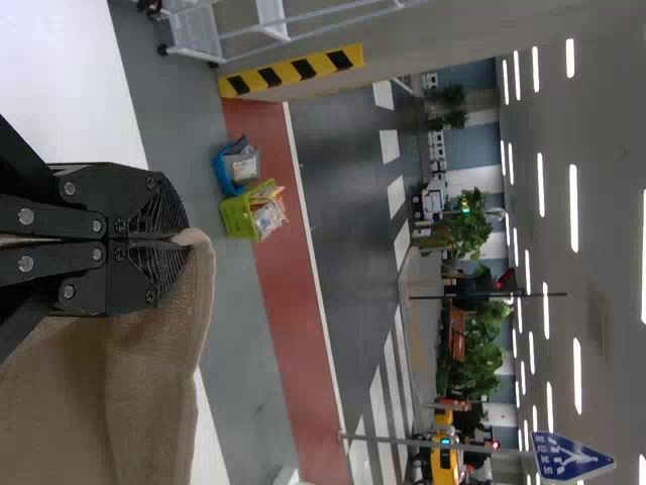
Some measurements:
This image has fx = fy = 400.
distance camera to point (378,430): 4.7 meters.
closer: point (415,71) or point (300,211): Point (415,71).
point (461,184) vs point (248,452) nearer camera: Point (248,452).
